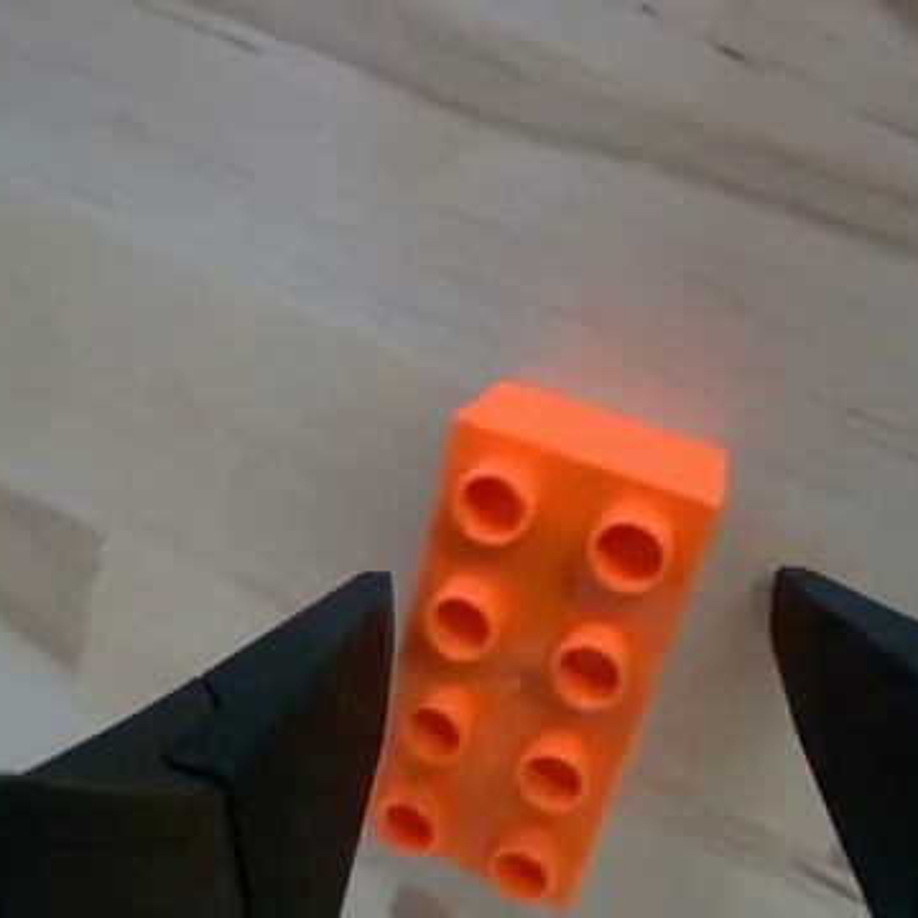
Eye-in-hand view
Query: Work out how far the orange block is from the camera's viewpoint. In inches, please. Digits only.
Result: 3.7
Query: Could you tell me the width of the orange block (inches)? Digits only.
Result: 1.2
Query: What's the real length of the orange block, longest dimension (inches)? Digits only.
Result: 2.5
